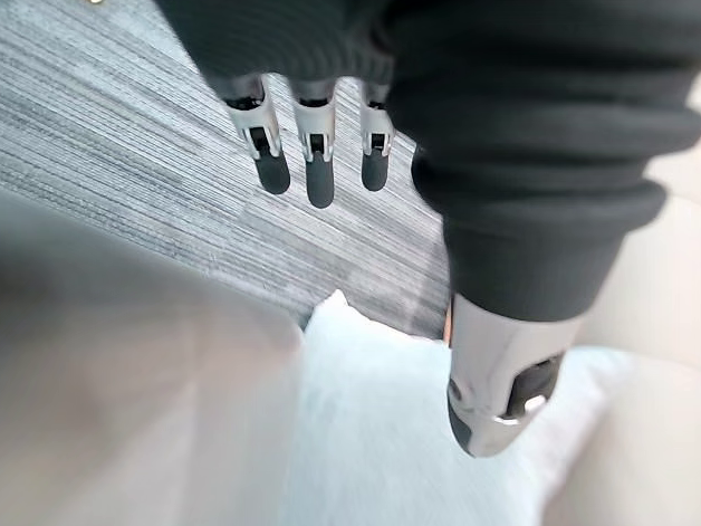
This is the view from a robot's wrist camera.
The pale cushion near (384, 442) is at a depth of 283 mm.
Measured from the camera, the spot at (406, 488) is 246 mm away.
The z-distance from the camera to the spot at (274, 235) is 565 mm.
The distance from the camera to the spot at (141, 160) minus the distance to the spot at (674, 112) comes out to 441 mm.
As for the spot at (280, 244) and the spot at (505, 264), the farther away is the spot at (280, 244).
